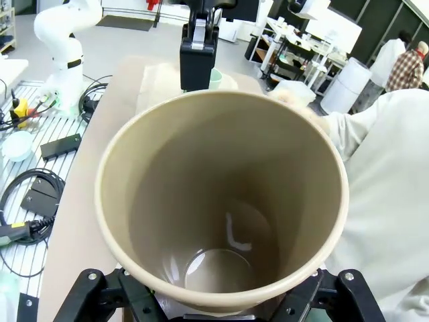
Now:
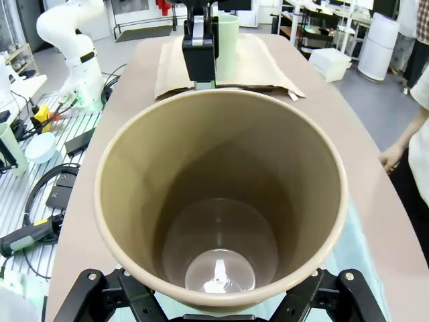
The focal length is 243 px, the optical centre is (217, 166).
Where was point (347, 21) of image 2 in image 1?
[322, 58]
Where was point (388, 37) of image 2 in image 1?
[357, 82]
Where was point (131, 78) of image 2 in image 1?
[113, 100]
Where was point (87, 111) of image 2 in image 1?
[63, 114]
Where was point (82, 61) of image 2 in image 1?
[69, 66]
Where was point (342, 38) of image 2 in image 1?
[314, 72]
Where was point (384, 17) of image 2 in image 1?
[358, 64]
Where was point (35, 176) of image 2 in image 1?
[9, 173]
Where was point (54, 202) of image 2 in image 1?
[29, 205]
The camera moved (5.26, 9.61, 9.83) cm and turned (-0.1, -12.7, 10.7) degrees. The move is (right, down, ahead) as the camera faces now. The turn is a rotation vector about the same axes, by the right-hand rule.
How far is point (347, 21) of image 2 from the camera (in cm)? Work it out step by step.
Match in image 1: (322, 58)
Lens distortion: too large to triangulate
Depth by eye ≈ 235.5 cm
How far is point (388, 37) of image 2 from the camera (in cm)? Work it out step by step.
Match in image 1: (357, 82)
Lens distortion: too large to triangulate
Depth by eye ≈ 199.1 cm
